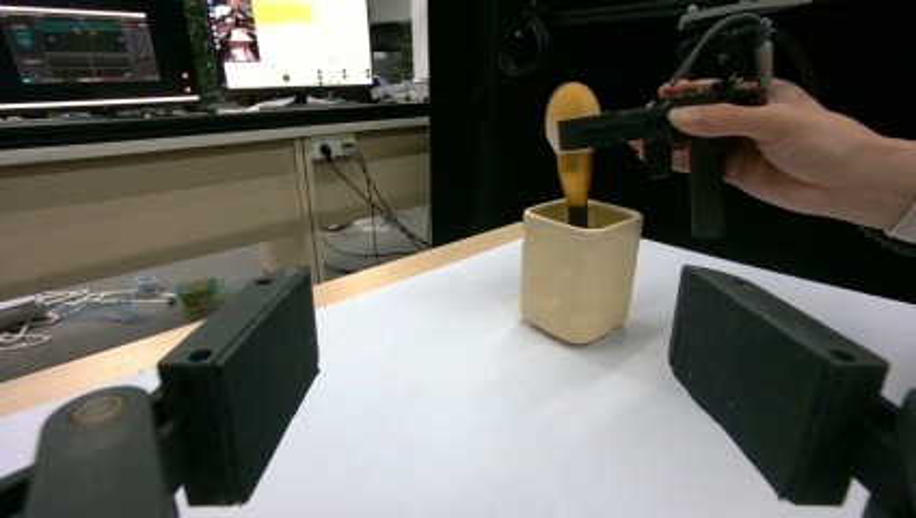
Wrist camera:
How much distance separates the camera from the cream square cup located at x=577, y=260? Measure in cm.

37.8 cm, roughly.

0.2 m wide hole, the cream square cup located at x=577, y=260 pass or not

yes

